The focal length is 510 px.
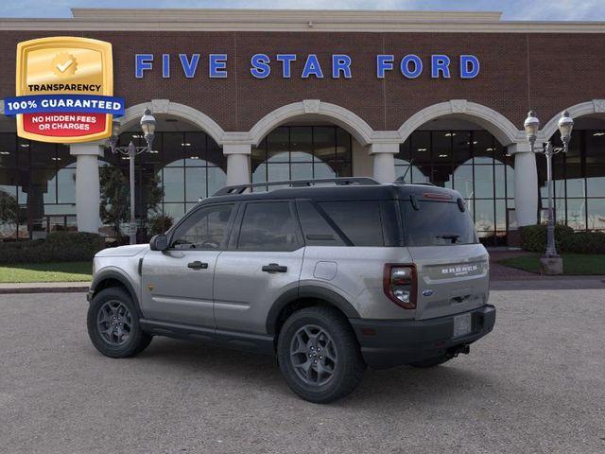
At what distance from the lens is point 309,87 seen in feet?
75.0

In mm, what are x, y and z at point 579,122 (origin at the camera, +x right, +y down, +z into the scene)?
(16114, -6088, 29656)

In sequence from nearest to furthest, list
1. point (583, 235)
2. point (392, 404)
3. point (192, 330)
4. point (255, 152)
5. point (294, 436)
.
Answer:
point (294, 436)
point (392, 404)
point (192, 330)
point (583, 235)
point (255, 152)

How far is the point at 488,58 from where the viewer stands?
23250 millimetres

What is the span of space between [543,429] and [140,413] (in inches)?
129

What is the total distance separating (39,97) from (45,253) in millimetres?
6822

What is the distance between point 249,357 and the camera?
632 centimetres

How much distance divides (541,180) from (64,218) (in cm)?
2873

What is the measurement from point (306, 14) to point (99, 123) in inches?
499

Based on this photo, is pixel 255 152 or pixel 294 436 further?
pixel 255 152

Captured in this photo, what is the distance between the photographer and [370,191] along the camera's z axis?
459cm

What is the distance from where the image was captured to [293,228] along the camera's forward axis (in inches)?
195

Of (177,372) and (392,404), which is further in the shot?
(177,372)

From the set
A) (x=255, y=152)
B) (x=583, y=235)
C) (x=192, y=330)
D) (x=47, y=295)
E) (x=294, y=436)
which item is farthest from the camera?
(x=255, y=152)

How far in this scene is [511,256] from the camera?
21.2 metres

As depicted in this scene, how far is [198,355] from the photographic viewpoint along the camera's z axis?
644 cm

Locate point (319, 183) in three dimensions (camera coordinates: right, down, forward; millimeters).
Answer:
(205, -504, 5957)

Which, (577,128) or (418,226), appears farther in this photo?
(577,128)

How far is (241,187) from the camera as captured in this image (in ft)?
18.8

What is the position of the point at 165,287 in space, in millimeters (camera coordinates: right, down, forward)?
(-1536, 675, 5723)

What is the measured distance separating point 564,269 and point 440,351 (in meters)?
14.3

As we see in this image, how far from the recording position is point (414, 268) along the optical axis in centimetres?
425

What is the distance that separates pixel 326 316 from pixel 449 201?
1.66 meters
